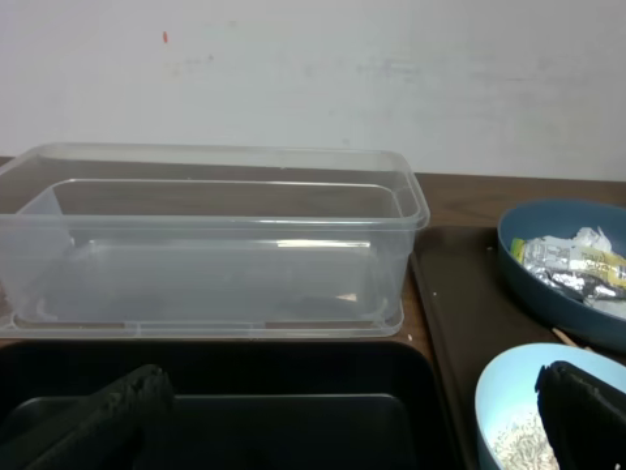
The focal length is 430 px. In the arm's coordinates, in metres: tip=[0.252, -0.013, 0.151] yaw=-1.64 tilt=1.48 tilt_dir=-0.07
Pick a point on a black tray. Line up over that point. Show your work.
Black tray: pixel (290, 405)
Spot straight below the gripper: below the image
Error right in the image ≈ -0.027 m
Error up in the image ≈ 0.113 m
Image right, in the arm's axes = (cos(yaw), sin(yaw)) = (cos(-1.64), sin(-1.64)) = (-0.069, -0.998)
Image up, in the arm's axes = (-sin(yaw), cos(yaw)) = (0.998, -0.069)
Move = error right · image right + error up · image up = -0.027 · (-0.069, -0.998) + 0.113 · (0.998, -0.069) = (0.115, 0.019) m
Goal = tip + move = (0.252, -0.013) + (0.115, 0.019) = (0.367, 0.006) m
Distance to move = √(0.115² + 0.019²) = 0.117 m
Lined up before the move (within 0.02 m)? 0.117 ≥ 0.02, so no
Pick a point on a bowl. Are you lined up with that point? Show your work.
Bowl: pixel (504, 397)
Spot straight below the gripper: below the image
Error right in the image ≈ 0.104 m
Error up in the image ≈ 0.106 m
Image right, in the arm's axes = (cos(yaw), sin(yaw)) = (cos(-1.64), sin(-1.64)) = (-0.069, -0.998)
Image up, in the arm's axes = (-sin(yaw), cos(yaw)) = (0.998, -0.069)
Move = error right · image right + error up · image up = 0.104 · (-0.069, -0.998) + 0.106 · (0.998, -0.069) = (0.099, -0.111) m
Goal = tip + move = (0.252, -0.013) + (0.099, -0.111) = (0.351, -0.124) m
Distance to move = √(0.099² + (-0.111)²) = 0.149 m
Lined up (within 0.02 m)? 0.149 ≥ 0.02, so no
